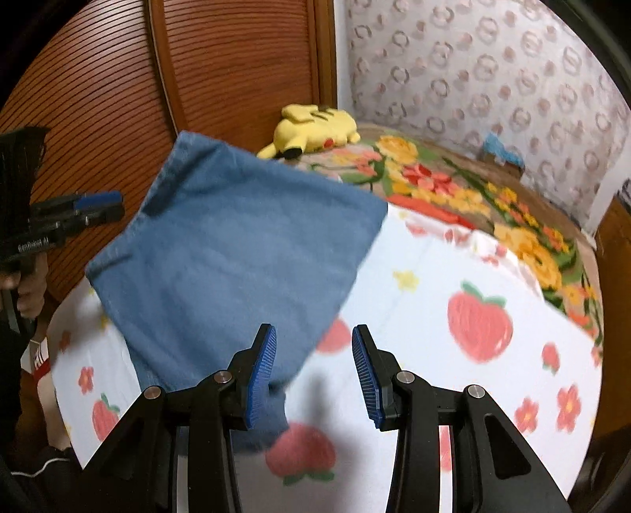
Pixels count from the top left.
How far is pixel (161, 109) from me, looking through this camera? 0.515 m
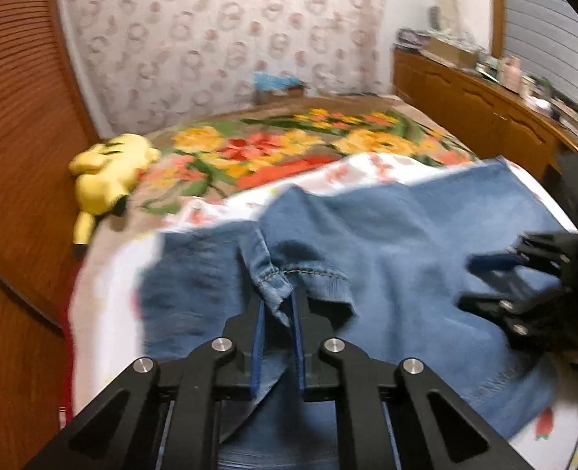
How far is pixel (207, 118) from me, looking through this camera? 1.073 m
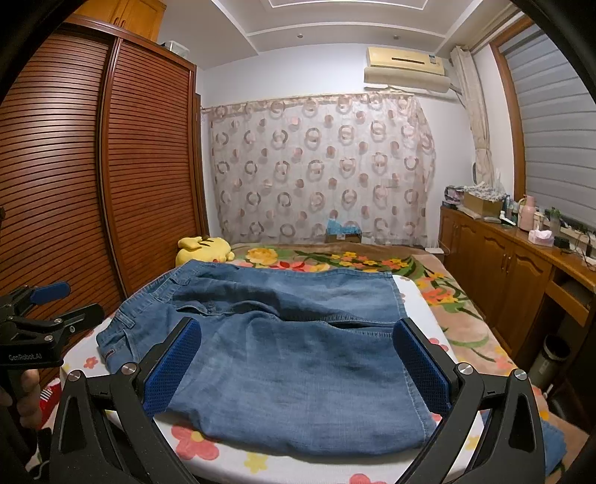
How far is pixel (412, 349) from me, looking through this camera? 0.087 m
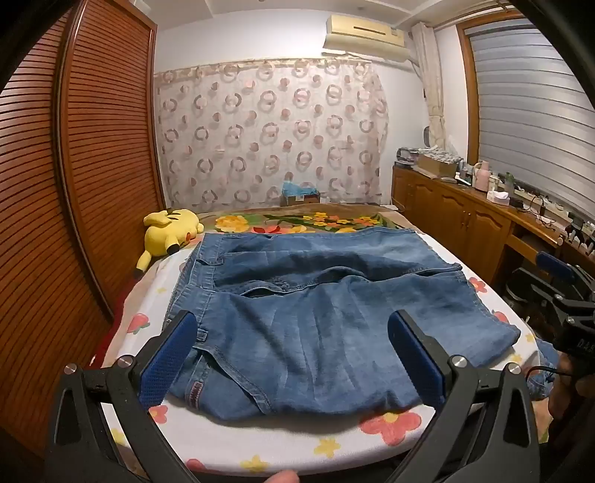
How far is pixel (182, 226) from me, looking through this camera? 1.033 m
